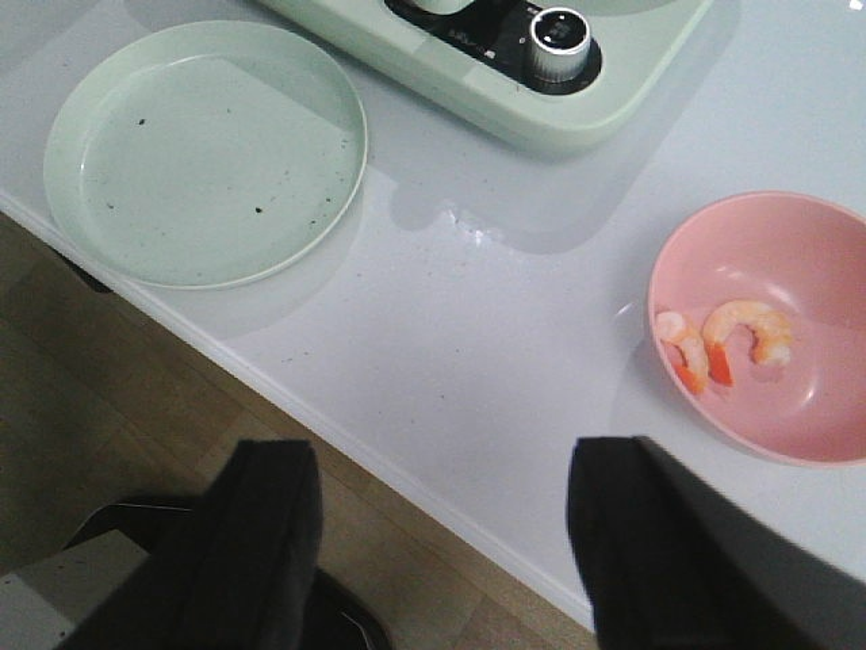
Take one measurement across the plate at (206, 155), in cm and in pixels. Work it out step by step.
Physical size ≈ 18.6 cm
Edge pixels: (45, 154), (366, 154)
Size in pixels = 366 − 45 = 321 px
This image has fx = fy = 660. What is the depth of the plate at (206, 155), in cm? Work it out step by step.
Distance from the camera = focal length × physical size ÷ size in pixels = 660 × 18.6 ÷ 321 = 38.2 cm
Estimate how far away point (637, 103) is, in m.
0.357
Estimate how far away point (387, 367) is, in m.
0.363
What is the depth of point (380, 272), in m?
0.383
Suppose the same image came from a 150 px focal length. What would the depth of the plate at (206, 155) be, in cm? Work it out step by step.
Distance from the camera = focal length × physical size ÷ size in pixels = 150 × 18.6 ÷ 321 = 8.7 cm
